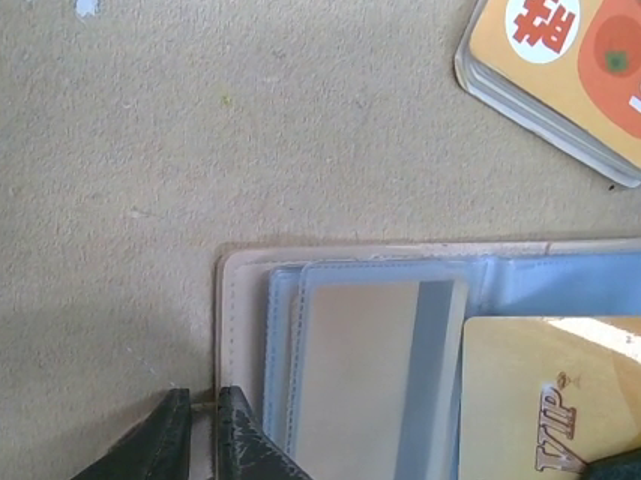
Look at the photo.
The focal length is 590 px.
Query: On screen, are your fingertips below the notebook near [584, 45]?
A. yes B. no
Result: A.
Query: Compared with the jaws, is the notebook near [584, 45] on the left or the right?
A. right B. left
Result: A.
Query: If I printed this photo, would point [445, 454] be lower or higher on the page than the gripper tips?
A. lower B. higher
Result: A.
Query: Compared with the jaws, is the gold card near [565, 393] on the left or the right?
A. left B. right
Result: B.
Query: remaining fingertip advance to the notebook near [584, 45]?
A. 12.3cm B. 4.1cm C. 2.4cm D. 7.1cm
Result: D.
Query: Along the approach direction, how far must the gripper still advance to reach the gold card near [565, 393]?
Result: 1.0cm
